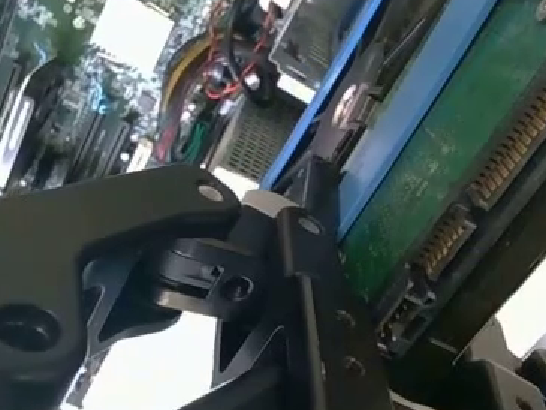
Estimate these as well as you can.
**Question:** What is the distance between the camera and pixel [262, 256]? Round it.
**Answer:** Approximately 4 inches

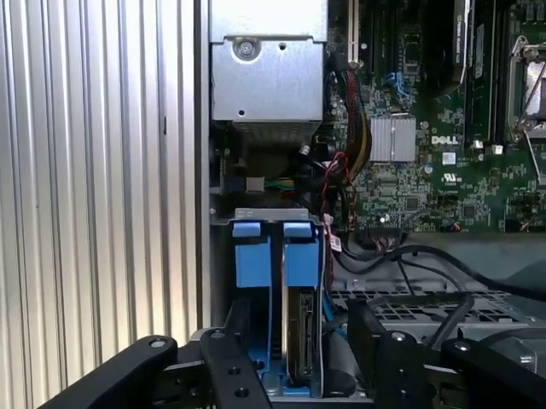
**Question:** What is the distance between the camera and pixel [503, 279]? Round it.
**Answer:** Approximately 14 inches

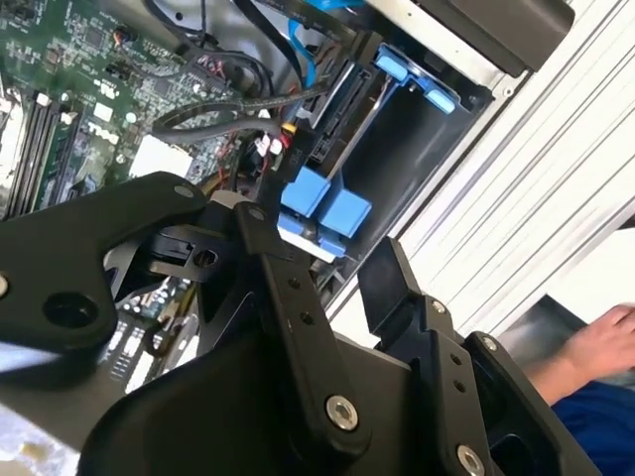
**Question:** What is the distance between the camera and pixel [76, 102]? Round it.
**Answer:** Approximately 13 inches

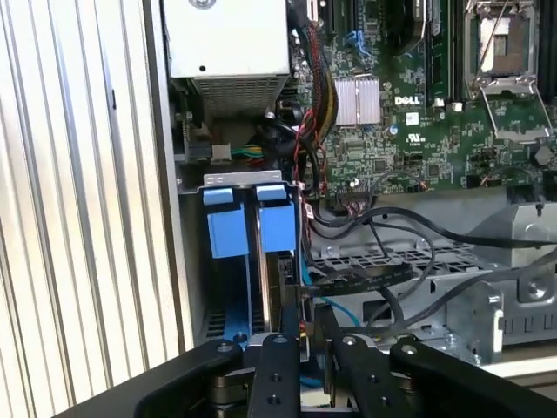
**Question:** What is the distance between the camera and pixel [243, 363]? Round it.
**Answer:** Approximately 4 inches

